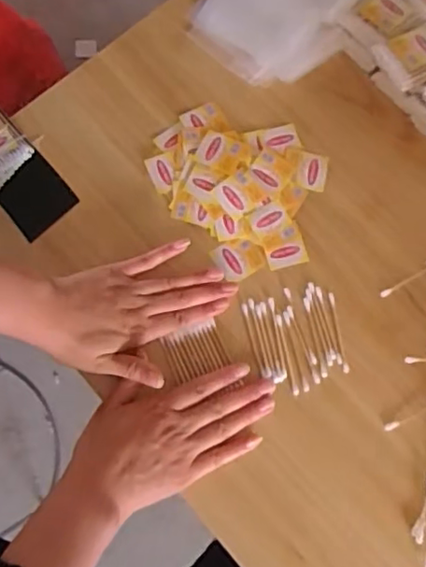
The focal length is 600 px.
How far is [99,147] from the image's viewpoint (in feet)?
1.95

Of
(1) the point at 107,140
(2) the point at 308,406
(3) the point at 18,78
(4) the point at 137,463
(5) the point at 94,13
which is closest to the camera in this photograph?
(4) the point at 137,463

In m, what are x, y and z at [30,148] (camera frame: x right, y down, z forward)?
(-0.183, -0.135, 0.583)

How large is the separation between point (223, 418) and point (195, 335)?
7.7 centimetres

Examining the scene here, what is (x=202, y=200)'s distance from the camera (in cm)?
57.5

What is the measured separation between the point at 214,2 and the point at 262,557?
0.53m

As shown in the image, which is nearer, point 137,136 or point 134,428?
point 134,428

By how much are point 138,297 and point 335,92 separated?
11.63 inches

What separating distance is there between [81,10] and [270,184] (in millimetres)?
829

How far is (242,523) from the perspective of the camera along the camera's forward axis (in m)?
0.52

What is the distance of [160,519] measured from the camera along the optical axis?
1.03 m

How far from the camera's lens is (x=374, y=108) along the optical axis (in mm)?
608

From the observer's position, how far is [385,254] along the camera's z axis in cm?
57.5

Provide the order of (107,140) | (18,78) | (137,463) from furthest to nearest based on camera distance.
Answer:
(18,78), (107,140), (137,463)

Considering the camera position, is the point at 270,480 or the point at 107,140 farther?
the point at 107,140

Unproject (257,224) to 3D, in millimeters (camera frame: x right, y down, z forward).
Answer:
(42, -57, 575)

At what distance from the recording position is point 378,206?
1.931ft

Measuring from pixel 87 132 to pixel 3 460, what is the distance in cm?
63.8

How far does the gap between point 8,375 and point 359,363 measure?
68.9 cm

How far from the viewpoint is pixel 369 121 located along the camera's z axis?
0.61m

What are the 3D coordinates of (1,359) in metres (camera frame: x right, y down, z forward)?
(-0.367, 0.131, 1.035)

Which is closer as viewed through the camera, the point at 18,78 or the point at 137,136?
the point at 137,136

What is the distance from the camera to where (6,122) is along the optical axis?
23.14 inches
